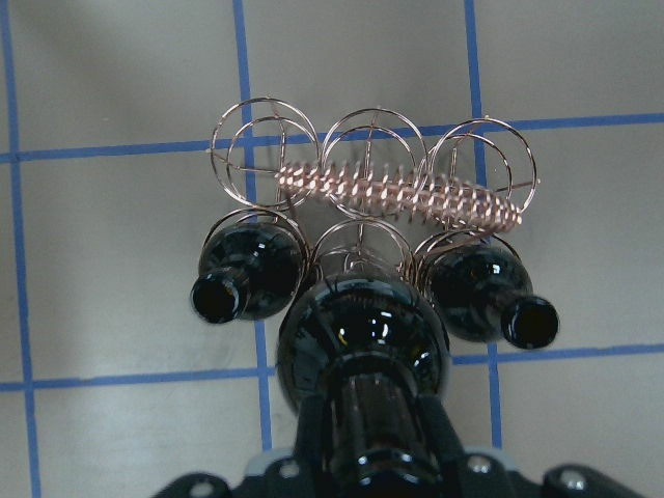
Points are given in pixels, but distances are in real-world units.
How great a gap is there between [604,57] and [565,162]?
0.115 metres

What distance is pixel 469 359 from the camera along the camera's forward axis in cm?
49.3

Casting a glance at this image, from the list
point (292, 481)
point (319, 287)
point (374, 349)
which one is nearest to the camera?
point (292, 481)

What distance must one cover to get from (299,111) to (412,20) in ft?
0.490

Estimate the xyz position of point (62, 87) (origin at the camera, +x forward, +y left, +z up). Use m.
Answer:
(0.491, 0.283, 0.163)

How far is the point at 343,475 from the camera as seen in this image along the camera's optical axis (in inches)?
4.14

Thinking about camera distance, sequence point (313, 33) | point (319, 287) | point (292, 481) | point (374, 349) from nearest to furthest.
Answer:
point (292, 481), point (374, 349), point (319, 287), point (313, 33)

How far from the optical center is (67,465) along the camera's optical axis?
19.46 inches

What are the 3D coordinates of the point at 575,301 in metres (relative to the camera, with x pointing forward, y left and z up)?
(0.493, -0.244, -0.057)

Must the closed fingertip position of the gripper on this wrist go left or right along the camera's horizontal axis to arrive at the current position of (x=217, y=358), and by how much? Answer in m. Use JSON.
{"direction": "left", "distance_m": 0.135}

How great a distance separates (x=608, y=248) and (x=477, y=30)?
0.261m

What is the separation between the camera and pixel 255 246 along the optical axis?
0.315 metres

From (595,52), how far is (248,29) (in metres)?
0.356

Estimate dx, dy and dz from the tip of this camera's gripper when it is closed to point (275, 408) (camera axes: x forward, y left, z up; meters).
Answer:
(0.334, 0.075, -0.107)

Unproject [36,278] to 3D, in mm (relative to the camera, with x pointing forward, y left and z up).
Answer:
(493, 311, -34)

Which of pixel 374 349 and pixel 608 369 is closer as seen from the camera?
pixel 374 349

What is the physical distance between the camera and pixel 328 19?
490 mm

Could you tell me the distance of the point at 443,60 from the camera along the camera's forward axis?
49.0cm

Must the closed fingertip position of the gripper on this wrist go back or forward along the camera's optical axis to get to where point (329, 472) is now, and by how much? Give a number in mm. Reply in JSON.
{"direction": "back", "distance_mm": 49}

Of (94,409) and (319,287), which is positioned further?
(94,409)

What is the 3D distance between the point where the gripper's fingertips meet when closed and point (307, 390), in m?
0.032

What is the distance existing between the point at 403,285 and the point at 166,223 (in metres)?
0.363

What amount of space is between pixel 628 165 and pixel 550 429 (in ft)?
0.929

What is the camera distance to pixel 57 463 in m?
0.494

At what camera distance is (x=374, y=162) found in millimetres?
492

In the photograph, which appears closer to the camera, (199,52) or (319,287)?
(319,287)

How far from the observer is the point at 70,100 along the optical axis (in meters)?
0.491
